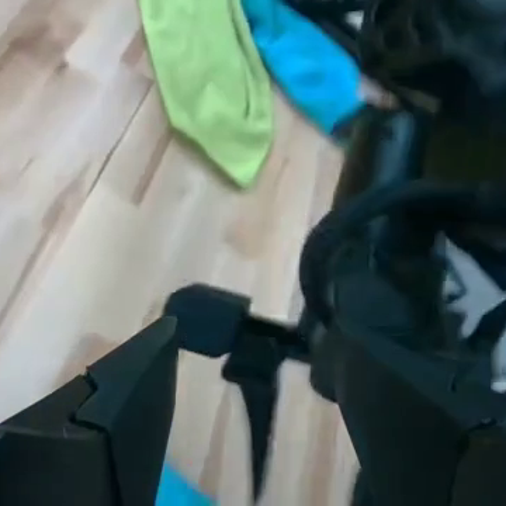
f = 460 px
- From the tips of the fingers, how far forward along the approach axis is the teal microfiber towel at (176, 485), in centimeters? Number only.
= 16
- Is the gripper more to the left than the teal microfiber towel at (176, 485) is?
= No.
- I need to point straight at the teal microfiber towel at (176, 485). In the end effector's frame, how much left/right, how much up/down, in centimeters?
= 4 to the left and 22 down
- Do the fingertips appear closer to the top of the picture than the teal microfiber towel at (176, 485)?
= Yes.
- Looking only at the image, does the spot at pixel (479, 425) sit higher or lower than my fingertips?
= Lower.
